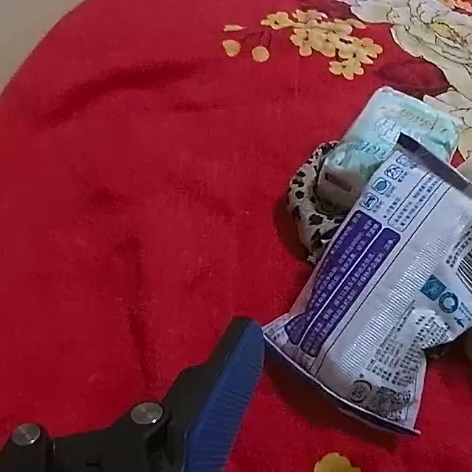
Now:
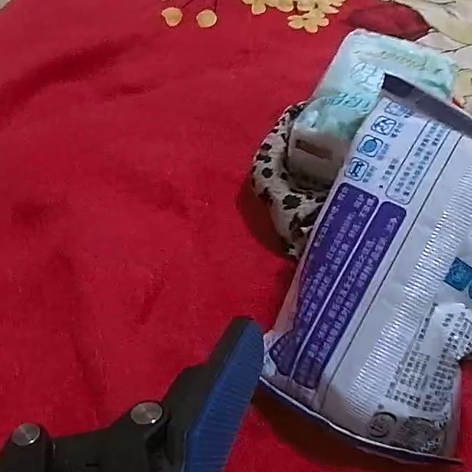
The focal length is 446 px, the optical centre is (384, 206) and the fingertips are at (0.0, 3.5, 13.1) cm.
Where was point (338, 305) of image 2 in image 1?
[342, 297]
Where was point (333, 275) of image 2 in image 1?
[341, 275]
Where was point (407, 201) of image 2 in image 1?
[402, 229]
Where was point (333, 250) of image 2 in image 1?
[344, 257]
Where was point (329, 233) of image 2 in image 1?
[343, 245]
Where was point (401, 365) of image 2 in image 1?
[381, 348]
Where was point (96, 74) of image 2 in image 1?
[162, 88]
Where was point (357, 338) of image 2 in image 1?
[351, 323]
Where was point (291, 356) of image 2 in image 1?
[301, 330]
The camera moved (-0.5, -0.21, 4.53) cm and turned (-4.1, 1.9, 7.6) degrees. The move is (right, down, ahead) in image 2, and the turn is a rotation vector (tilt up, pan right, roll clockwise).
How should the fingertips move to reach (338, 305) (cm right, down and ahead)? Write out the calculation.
In image 1: (342, 297)
Lens distortion: small
Corrected for the turn = (342, 297) rotated by (4.1, -1.9, -7.6) degrees = (338, 270)
Shift in y = 270 - 305 = -35 px
Pixels from centre = 270 - 206 = 64 px
Depth = (focal length × move down - pixels from centre × move ahead) / shift = (446 × (-0.21) - 64 × 4.53) / (-35) = (-93.66 - 289.92) / (-35) = -383.58 / (-35) = 11.0 cm
Right of the camera = (x - centre x) × depth / focal length = (338 - 384) × 11.0 / 446 = -1.1 cm
Down from the camera = (y - centre y) × depth / focal length = (305 - 206) × 11.0 / 446 = 2.4 cm
From the fingertips = (right, down, depth) - fingertips = (-1.1, 2.4, 11.0) - (0.0, 3.5, 13.1) = (-1.1, -1.1, -2.1) cm
Would the fingertips close on that exact spot? maybe
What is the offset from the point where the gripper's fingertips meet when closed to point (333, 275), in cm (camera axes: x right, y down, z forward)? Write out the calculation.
In image 1: (341, 275)
Lens distortion: small
Corrected for the turn = (341, 275) rotated by (4.1, -1.9, -7.6) degrees = (334, 249)
Shift in y = 249 - 275 = -26 px
Pixels from centre = 249 - 206 = 43 px
Depth = (focal length × move down - pixels from centre × move ahead) / shift = (446 × (-0.21) - 43 × 4.53) / (-26) = (-93.66 - 194.79) / (-26) = -288.45 / (-26) = 11.1 cm
Right of the camera = (x - centre x) × depth / focal length = (333 - 384) × 11.1 / 446 = -1.3 cm
Down from the camera = (y - centre y) × depth / focal length = (275 - 206) × 11.1 / 446 = 1.7 cm
From the fingertips = (right, down, depth) - fingertips = (-1.3, 1.7, 11.1) - (0.0, 3.5, 13.1) = (-1.3, -1.8, -2.0) cm
Would the fingertips close on that exact spot? no
